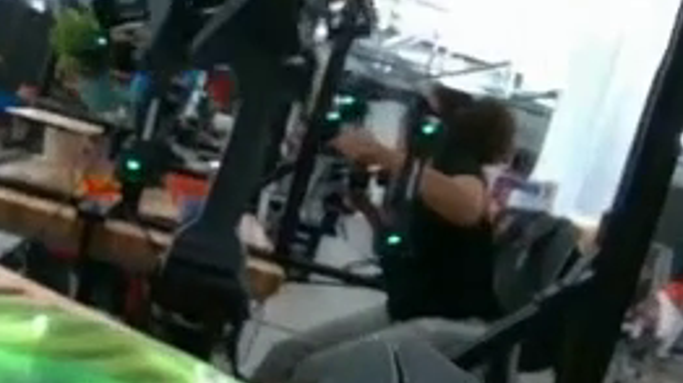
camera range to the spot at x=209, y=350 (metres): 0.76
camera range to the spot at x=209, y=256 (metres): 0.75
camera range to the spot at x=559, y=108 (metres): 4.60
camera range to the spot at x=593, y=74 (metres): 4.61
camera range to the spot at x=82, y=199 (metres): 1.97
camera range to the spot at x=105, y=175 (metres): 2.23
